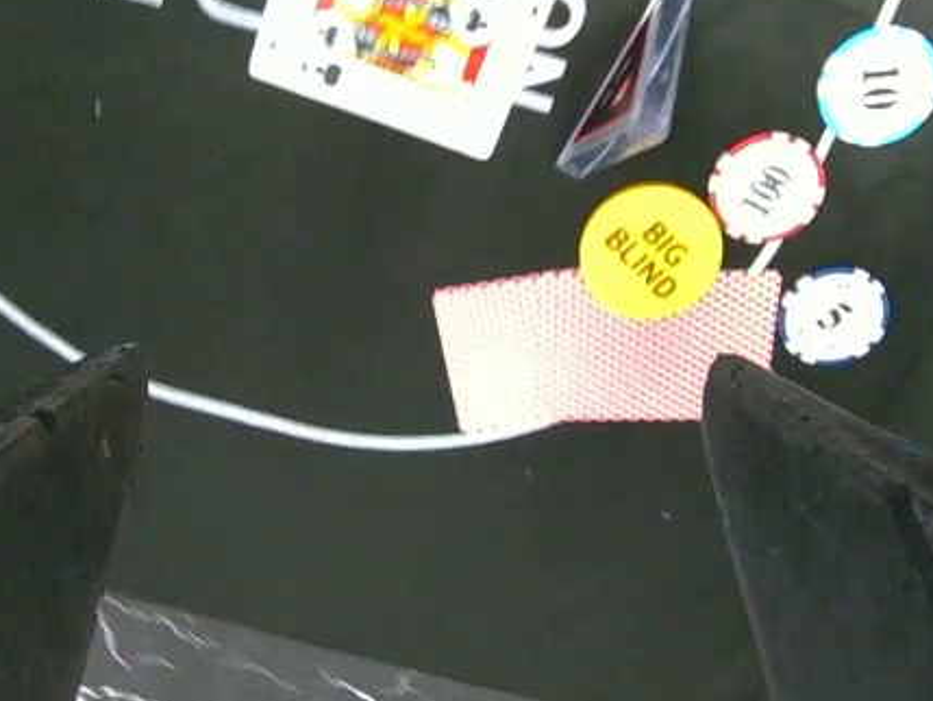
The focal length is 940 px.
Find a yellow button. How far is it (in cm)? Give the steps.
Position in the image: (653, 231)
Opposite edges: (579, 251), (720, 251)
Apparent size = 720 - 579 = 141 px
Physical size ~ 5.0 cm
Distance = focal length * physical size / apparent size = 940 * 5.0 / 141 = 33.3 cm
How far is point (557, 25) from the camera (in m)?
0.31
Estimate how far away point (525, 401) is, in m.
0.37
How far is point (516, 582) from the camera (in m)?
0.40
